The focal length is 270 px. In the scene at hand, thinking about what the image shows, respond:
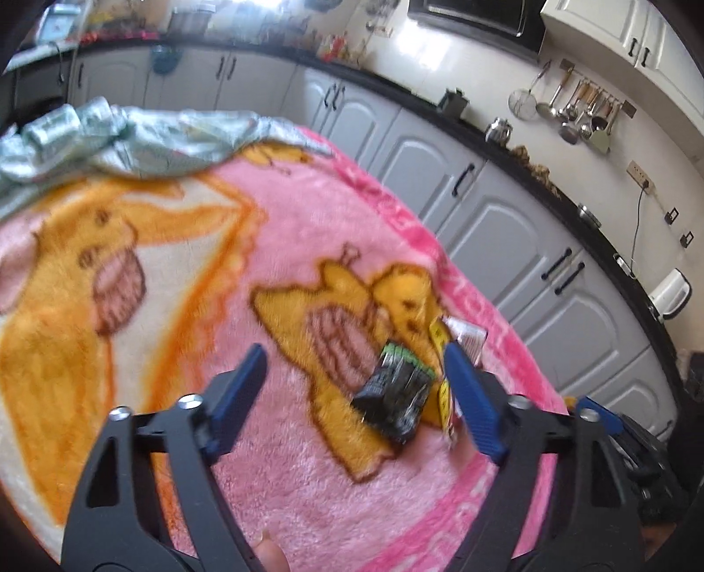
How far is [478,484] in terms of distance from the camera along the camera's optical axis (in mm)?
155

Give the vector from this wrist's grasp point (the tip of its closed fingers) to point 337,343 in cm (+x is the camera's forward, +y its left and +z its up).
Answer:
(7.5, 1.1, -1.4)

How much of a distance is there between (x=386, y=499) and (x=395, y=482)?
0.54 inches

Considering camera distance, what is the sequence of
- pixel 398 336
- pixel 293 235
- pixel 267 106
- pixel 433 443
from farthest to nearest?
pixel 267 106, pixel 293 235, pixel 398 336, pixel 433 443

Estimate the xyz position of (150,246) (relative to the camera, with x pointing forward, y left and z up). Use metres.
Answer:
(0.184, 0.172, 0.029)

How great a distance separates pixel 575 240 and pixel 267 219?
77.7cm

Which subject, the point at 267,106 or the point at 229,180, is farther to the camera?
the point at 267,106

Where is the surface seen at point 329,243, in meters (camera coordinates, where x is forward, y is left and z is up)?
(0.288, 0.024, 0.040)

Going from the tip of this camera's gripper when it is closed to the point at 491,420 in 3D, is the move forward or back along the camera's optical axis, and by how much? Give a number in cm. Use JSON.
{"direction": "back", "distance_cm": 6.8}

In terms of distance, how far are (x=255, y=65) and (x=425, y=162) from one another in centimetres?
109.5

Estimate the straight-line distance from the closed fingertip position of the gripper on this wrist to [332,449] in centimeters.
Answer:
7.3

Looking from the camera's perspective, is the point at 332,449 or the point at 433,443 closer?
the point at 332,449

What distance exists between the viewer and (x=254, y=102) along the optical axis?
4.046 feet

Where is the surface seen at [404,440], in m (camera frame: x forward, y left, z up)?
(0.160, -0.036, -0.109)

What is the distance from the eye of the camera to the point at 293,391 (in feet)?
0.535

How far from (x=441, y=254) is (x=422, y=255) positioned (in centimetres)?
5.0

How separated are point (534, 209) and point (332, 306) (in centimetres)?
72.1

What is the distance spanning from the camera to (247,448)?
0.125m

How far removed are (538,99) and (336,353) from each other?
1460 mm

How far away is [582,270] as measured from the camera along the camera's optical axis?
1.846 ft

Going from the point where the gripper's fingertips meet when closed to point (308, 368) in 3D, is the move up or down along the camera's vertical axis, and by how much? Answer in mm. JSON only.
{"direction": "down", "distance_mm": 27}

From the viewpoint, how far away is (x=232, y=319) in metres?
0.179

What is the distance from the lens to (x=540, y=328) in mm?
692

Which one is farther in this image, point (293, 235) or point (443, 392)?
point (293, 235)

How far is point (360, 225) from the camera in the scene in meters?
0.340

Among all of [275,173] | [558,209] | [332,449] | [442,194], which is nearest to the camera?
[332,449]

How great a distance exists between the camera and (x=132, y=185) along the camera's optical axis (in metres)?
0.217
